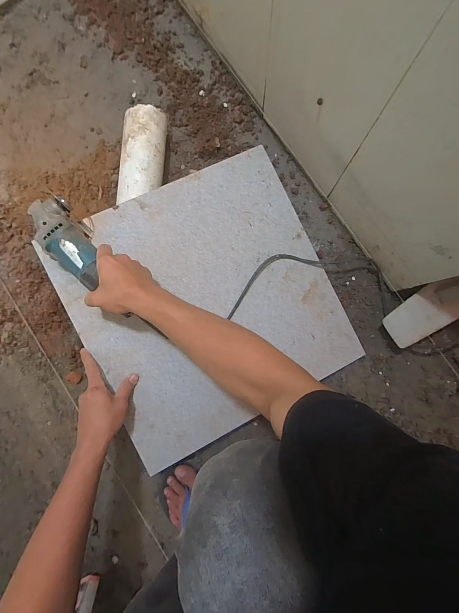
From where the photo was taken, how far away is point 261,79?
0.568 meters

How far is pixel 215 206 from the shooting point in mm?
564

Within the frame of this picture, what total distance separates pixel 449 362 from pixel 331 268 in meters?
0.303

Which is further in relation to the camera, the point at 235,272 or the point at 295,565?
the point at 235,272

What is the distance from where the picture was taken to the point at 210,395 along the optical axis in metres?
0.546

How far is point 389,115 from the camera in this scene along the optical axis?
1.174 ft

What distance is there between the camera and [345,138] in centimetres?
45.1

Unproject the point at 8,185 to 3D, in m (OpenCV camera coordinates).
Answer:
(-0.539, -0.296, 0.672)

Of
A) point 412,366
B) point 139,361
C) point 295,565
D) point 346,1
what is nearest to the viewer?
point 295,565

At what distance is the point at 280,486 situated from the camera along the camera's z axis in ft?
0.639

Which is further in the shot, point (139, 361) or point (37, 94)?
point (37, 94)

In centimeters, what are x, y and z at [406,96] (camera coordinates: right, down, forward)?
(20.9, -24.7, 32.4)

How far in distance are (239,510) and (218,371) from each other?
0.183 meters

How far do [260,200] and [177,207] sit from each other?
0.566 feet

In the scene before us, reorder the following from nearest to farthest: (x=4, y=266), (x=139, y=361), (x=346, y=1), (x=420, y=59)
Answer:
(x=420, y=59)
(x=346, y=1)
(x=139, y=361)
(x=4, y=266)

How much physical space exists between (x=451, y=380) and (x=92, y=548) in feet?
2.807

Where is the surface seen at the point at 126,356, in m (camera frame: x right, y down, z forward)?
(-0.199, 0.096, 0.529)

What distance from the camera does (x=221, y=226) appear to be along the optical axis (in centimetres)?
56.3

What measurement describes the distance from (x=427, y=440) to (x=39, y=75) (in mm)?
1229

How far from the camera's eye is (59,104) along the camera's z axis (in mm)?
679

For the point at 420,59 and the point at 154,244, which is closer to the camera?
the point at 420,59

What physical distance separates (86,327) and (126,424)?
199 millimetres

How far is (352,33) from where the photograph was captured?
0.353 m
